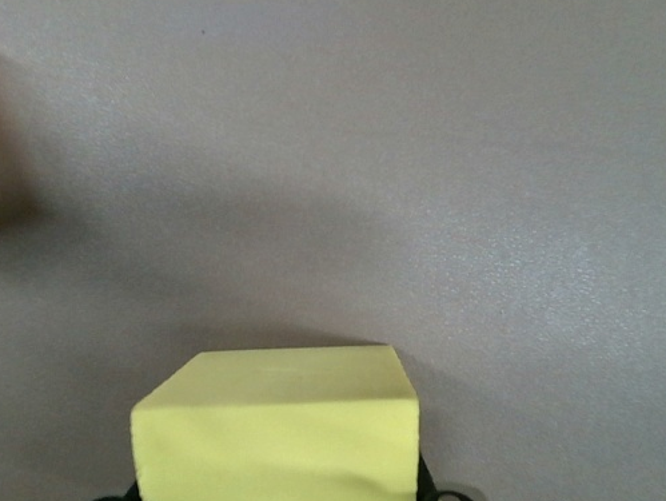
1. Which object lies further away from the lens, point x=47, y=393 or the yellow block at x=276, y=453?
point x=47, y=393
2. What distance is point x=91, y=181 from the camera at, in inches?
6.6 inches
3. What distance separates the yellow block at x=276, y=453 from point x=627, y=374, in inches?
4.8 inches
